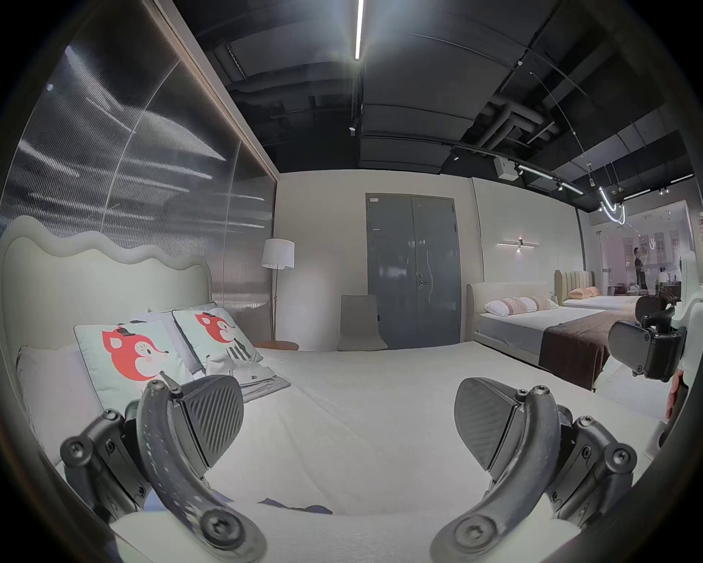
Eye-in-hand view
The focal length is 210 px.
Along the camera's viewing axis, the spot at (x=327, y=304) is 286.7 cm out.
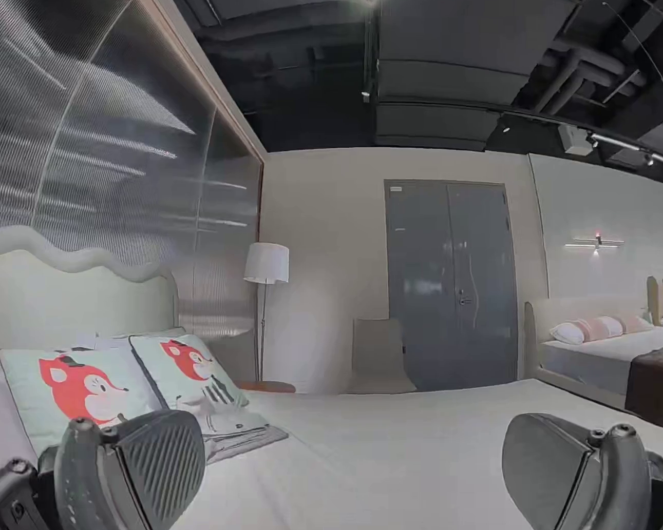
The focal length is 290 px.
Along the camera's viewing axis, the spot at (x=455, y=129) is 274.3 cm out.
